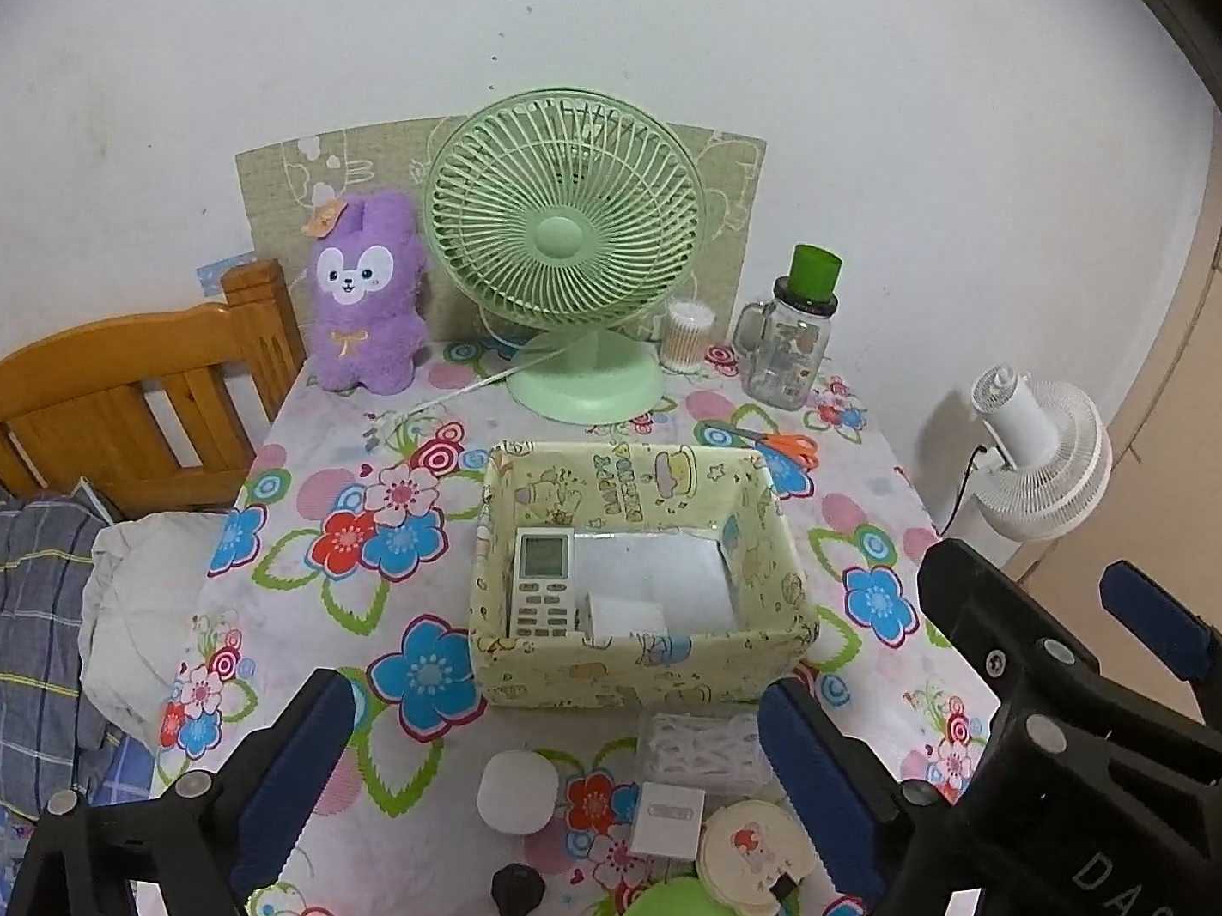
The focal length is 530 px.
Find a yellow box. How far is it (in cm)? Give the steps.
Location: (605, 488)
Edge pixels: (642, 703), (647, 444)
Apparent span = √((647 - 642)² + (703 - 444)²) = 259 px
Real span ≈ 17.3 cm
Distance = focal length · real span / apparent span = 530 · 17.3 / 259 = 35.4 cm
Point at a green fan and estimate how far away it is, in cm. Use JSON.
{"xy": [562, 204], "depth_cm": 31.6}
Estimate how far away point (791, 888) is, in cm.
24.1
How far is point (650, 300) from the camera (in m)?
0.406
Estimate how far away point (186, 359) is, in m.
0.556
